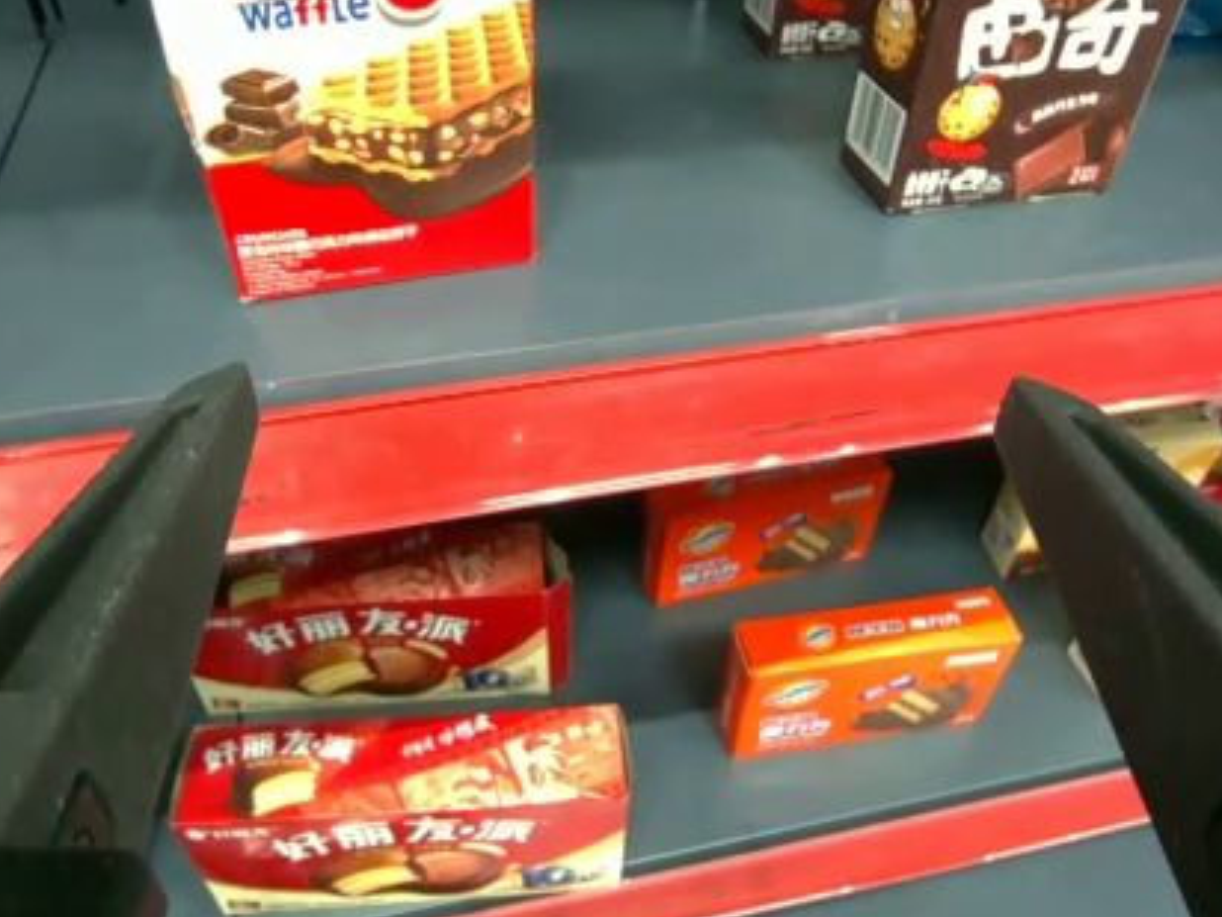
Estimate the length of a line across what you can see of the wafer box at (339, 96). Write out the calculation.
Physical size ≈ 10.5 cm
Endpoints: (179, 99), (535, 93)
Size in pixels = √((535 - 179)² + (99 - 93)²) = 356 px
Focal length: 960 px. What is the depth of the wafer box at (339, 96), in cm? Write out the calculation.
Depth = focal length × physical size / size in pixels = 960 × 10.5 / 356 = 28.3 cm
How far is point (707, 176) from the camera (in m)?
0.362
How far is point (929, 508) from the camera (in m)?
0.749
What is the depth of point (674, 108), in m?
0.406
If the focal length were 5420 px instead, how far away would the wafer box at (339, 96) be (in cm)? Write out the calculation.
Depth = focal length × physical size / size in pixels = 5420 × 10.5 / 356 = 159.9 cm
